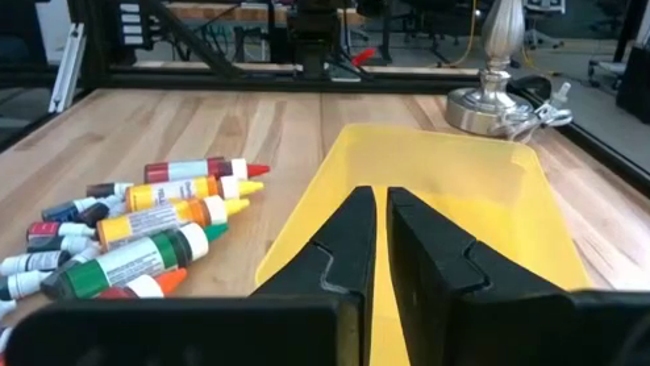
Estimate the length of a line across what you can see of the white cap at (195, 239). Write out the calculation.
True size ≈ 2.6 cm
Opposite edges: (189, 224), (203, 256)
Size in the image = √((203 − 189)² + (256 − 224)²) = 35 px
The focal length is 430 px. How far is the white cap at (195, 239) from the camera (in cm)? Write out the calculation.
Distance = focal length × true size ÷ size in the image = 430 × 2.6 ÷ 35 = 31.9 cm
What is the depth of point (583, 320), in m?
0.04
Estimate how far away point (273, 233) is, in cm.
37.6
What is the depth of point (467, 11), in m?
4.41
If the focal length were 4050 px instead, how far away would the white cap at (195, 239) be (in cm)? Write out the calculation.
Distance = focal length × true size ÷ size in the image = 4050 × 2.6 ÷ 35 = 300.9 cm
